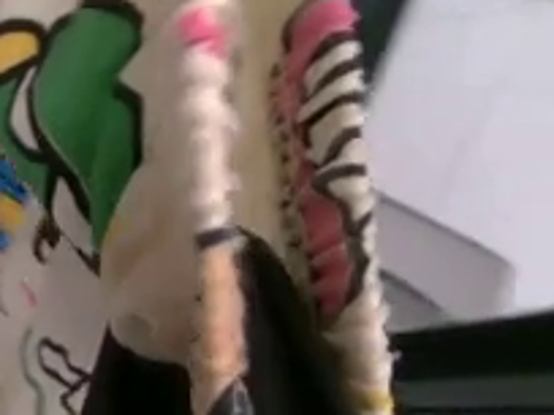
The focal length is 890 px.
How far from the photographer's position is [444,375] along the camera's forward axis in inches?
13.47

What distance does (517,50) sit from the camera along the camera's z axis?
1.36 meters

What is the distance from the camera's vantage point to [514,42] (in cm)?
135.9

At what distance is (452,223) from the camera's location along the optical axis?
1.23 m

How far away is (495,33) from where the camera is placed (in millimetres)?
1349

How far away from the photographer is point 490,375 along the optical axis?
321mm
